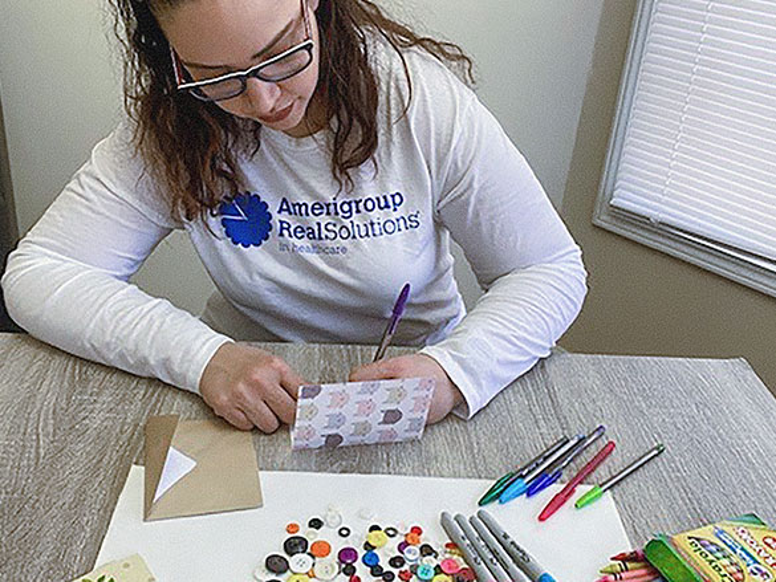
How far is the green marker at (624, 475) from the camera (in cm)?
83.3
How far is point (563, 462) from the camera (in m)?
0.84
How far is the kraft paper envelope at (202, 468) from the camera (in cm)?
81.2
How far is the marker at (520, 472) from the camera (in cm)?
81.5
